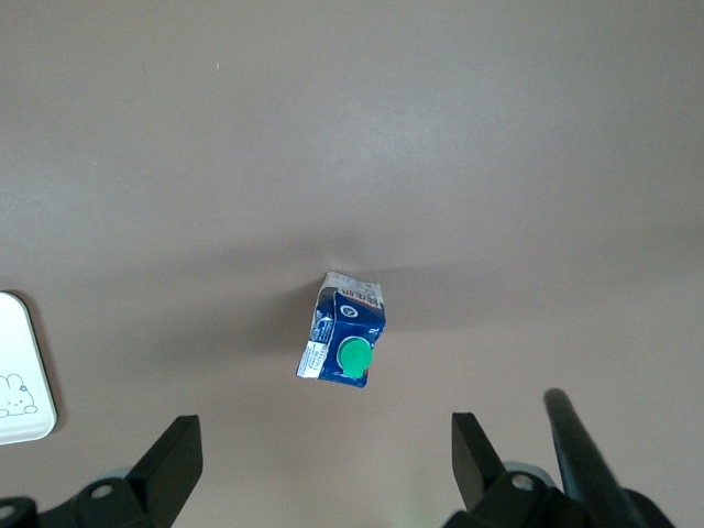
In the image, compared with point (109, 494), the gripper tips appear higher.
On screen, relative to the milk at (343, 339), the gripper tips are lower.
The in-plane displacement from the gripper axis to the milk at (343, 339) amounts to 0.3 cm right and 3.7 cm down.
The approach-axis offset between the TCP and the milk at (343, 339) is 23.5 cm.
